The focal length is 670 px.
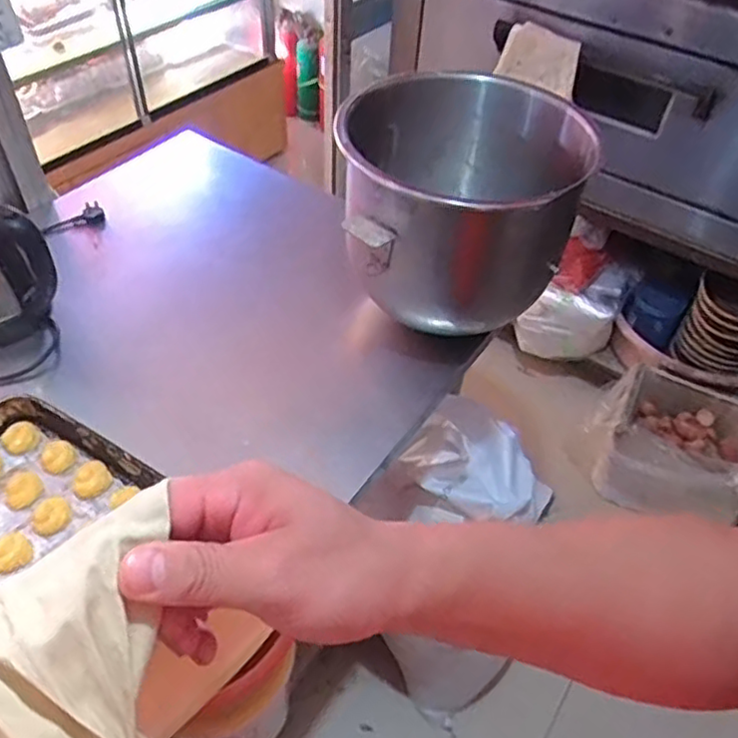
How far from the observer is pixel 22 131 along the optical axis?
3.602 ft

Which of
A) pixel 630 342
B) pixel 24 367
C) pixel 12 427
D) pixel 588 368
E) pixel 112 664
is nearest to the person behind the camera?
pixel 112 664

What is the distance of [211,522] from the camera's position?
0.26 m

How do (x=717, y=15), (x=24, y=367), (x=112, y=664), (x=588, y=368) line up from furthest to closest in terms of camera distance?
(x=588, y=368), (x=717, y=15), (x=24, y=367), (x=112, y=664)

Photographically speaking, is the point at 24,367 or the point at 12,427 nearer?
the point at 12,427

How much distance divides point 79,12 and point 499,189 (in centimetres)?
185.1

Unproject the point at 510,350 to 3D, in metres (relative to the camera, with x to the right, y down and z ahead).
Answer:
(0.439, -0.057, 2.085)

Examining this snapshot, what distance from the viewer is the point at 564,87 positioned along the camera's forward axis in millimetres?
1508

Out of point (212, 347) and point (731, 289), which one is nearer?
point (212, 347)

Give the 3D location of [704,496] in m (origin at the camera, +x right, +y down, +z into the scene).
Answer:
(0.838, 0.318, 1.676)

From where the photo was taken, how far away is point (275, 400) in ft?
3.18

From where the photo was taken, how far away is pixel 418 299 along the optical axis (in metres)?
0.90

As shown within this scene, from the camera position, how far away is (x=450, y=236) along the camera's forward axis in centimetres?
96.4

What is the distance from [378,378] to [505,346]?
116.5 centimetres

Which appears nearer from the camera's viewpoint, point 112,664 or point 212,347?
point 112,664

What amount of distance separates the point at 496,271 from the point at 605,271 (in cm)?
104.3

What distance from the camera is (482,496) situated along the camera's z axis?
44.03 inches

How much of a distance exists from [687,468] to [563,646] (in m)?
1.45

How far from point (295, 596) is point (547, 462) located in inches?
73.41

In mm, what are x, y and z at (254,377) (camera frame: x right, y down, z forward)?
(-165, 12, 968)

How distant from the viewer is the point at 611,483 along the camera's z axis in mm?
1830

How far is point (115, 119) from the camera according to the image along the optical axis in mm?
2150

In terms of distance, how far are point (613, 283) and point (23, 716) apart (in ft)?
6.27
